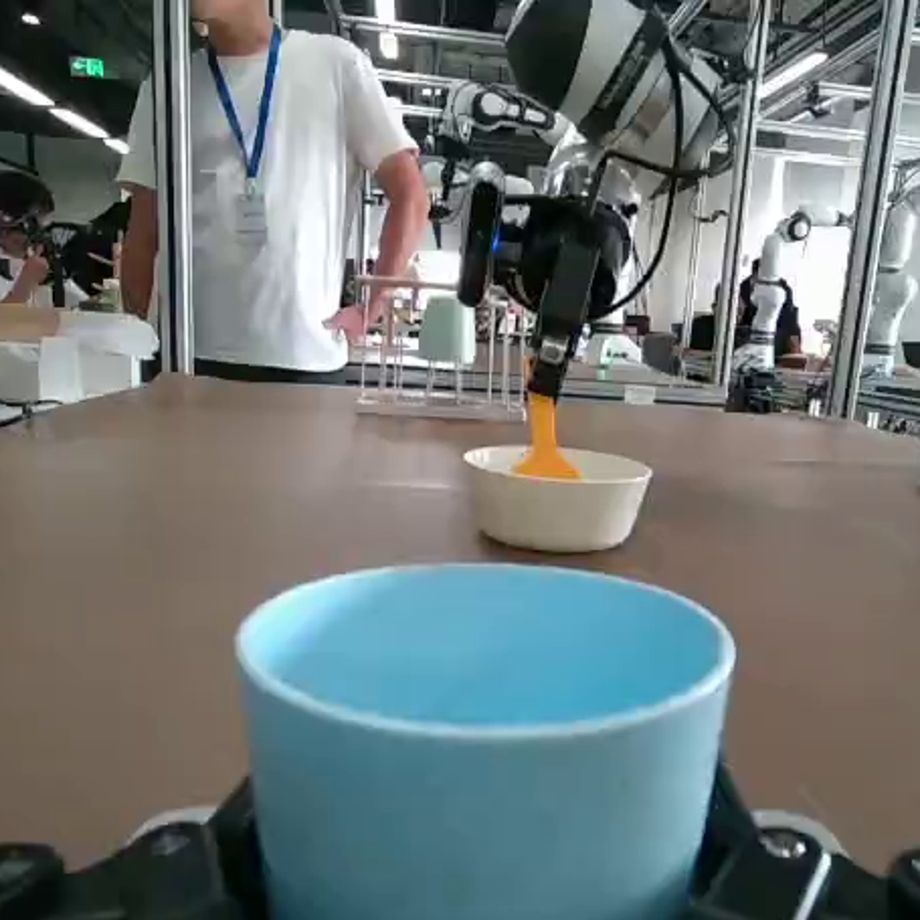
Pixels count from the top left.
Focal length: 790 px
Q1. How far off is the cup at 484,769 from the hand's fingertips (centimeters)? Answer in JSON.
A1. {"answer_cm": 7.5}

